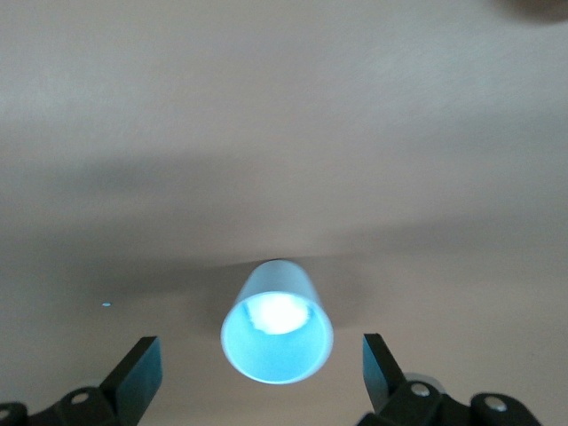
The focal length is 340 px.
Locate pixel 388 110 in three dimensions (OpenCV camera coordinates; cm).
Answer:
(8.4, -8.6, 28.2)

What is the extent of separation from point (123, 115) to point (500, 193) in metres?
0.330

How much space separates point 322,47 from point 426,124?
4.17 inches

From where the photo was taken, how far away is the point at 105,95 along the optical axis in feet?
0.919

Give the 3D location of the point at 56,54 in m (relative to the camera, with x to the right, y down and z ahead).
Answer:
(-0.184, -0.128, 0.272)

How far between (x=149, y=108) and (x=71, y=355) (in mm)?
263

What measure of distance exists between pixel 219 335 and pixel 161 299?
67 millimetres

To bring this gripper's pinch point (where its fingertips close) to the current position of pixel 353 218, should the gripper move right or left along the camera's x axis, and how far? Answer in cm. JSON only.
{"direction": "right", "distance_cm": 7.1}

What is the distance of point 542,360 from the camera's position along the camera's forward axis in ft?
1.128

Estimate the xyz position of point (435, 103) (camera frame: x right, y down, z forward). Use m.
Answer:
(0.122, -0.091, 0.280)

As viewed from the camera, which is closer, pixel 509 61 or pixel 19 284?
pixel 509 61

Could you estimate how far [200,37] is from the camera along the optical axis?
0.269 metres

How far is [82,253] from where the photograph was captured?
317 mm

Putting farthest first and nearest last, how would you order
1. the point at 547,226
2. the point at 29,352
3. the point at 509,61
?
the point at 29,352 → the point at 547,226 → the point at 509,61

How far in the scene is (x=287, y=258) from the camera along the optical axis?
317mm

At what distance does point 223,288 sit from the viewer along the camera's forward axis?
32.5cm

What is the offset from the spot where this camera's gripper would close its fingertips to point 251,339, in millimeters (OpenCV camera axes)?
(-18, 44, 119)

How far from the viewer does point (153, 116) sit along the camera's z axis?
0.284m

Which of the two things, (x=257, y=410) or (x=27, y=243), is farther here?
(x=257, y=410)

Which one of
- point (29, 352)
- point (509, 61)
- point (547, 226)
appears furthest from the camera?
point (29, 352)

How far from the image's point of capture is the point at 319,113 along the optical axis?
0.283 m

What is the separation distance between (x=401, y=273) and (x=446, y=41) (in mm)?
200

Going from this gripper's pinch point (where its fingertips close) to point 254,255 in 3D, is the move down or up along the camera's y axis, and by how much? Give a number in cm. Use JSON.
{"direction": "up", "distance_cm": 2.2}

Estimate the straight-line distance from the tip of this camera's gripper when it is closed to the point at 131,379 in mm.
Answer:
62

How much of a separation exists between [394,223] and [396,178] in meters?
0.040

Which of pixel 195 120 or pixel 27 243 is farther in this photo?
pixel 27 243

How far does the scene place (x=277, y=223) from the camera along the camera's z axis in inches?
12.15
